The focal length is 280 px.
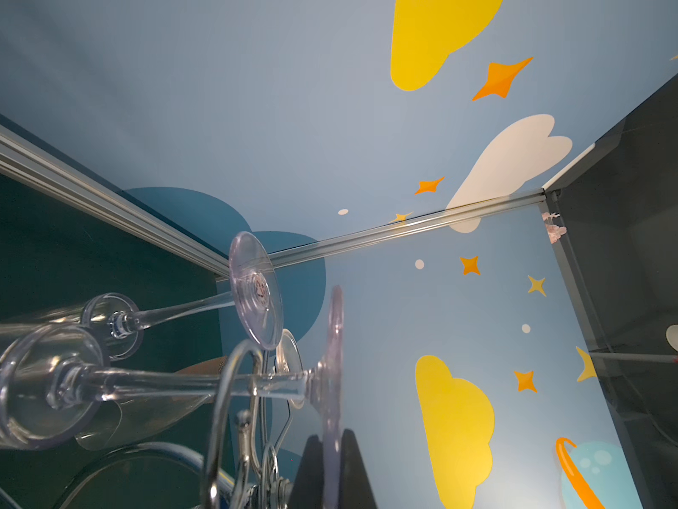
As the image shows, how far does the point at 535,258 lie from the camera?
79.6 centimetres

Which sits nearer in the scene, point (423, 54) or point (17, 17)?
point (17, 17)

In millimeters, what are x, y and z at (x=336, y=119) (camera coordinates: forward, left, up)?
(408, 5, 168)

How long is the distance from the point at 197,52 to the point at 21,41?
0.440 ft

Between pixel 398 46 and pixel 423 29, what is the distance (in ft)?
0.087

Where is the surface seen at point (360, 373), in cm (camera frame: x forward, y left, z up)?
(76.1, -5.8, -31.0)

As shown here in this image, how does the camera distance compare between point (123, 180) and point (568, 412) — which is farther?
point (568, 412)

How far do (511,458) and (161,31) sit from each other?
0.970 m

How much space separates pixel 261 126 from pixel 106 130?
0.179 m

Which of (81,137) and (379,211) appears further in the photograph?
(379,211)

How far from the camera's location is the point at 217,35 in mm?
276

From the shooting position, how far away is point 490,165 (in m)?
0.627

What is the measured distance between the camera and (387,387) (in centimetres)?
74.6

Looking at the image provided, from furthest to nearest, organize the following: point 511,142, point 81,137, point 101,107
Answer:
point 511,142 → point 81,137 → point 101,107

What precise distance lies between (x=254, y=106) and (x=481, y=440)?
832 millimetres

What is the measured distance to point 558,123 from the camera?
53.4cm

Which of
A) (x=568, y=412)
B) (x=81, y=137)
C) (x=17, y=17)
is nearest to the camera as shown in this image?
(x=17, y=17)

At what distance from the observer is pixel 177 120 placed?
13.68 inches

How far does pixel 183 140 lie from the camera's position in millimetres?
378

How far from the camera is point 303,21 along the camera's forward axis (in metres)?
0.285

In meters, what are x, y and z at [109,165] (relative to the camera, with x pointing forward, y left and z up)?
(0.387, 0.314, 0.112)

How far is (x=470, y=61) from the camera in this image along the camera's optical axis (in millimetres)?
371

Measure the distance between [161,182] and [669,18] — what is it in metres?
0.680

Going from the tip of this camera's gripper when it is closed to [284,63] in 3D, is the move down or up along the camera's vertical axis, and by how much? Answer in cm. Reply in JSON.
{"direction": "up", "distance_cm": 24.5}

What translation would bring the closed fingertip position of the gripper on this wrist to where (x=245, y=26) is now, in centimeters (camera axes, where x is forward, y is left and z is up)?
(18.7, 8.1, 25.1)

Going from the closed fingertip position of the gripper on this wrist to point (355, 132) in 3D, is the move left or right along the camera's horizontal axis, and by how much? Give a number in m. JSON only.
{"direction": "right", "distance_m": 0.027}

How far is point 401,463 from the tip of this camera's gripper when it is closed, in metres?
0.771
